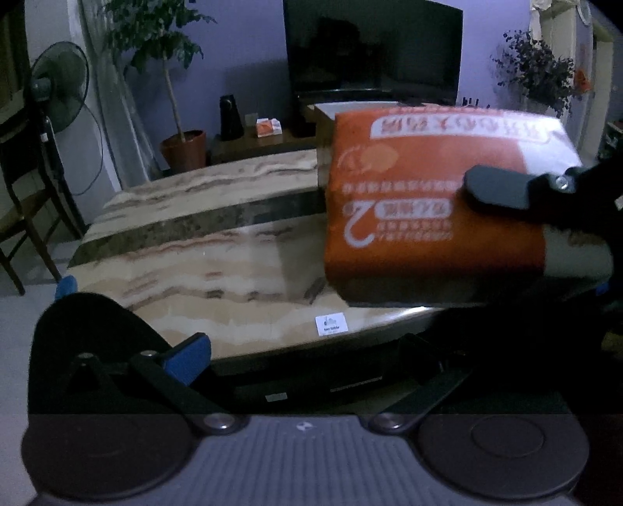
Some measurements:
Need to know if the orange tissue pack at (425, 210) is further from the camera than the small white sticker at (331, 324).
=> nope
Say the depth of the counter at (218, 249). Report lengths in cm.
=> It's about 55.5 centimetres away.
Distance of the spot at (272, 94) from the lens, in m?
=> 1.500 metres, roughly.
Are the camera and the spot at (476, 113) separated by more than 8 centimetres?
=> yep
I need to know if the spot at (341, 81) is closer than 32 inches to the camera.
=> nope
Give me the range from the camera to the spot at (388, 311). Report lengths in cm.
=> That's 42.4 centimetres.
